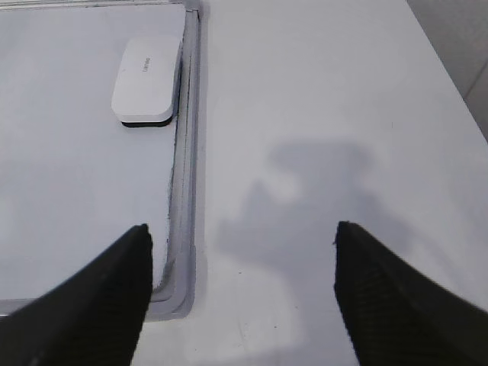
the eraser span across = 6.4 cm
range to the eraser = 39.9 cm
